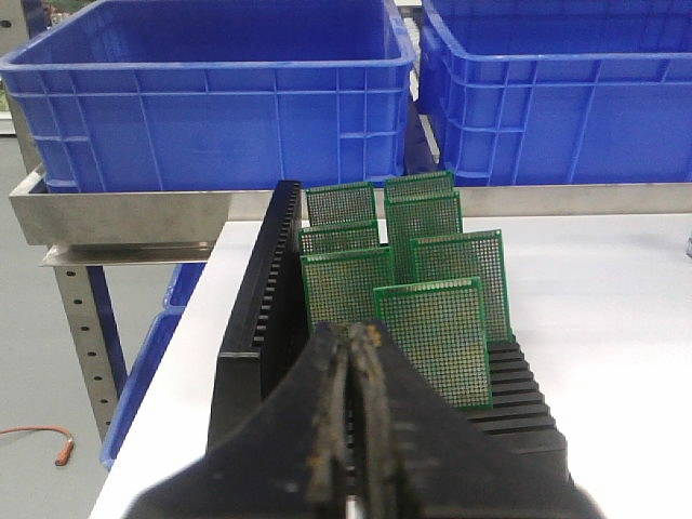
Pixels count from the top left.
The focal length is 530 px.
what is distance of the green circuit boards located at (x=438, y=335) to the camera 30.3 centimeters.
Estimate the camera's range to the spot at (x=134, y=23). 79.3 centimeters.
Guess how far the spot at (x=566, y=454) is from the lens. 27.7 centimeters.
What is the direct line distance between the spot at (x=134, y=23) and the green circuit boards located at (x=438, y=335)? 71.6 centimeters.
What is the distance between the camera and the spot at (x=117, y=262)? 65.0 centimeters.
Work out which of the spot at (x=115, y=263) and the spot at (x=175, y=98) is closer to the camera. The spot at (x=175, y=98).
